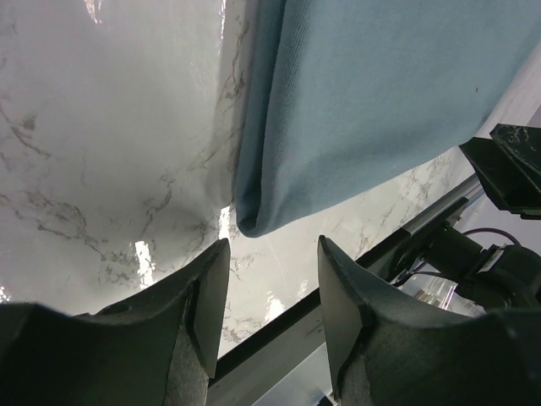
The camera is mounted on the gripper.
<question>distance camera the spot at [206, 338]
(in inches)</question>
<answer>3.9</answer>
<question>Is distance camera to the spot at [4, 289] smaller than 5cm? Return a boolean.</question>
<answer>False</answer>
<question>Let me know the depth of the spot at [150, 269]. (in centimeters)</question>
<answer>13.8</answer>
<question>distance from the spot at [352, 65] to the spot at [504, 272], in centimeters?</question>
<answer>39.0</answer>
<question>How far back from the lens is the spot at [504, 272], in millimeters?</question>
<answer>395</answer>
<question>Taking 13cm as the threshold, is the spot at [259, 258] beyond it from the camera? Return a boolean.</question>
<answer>True</answer>
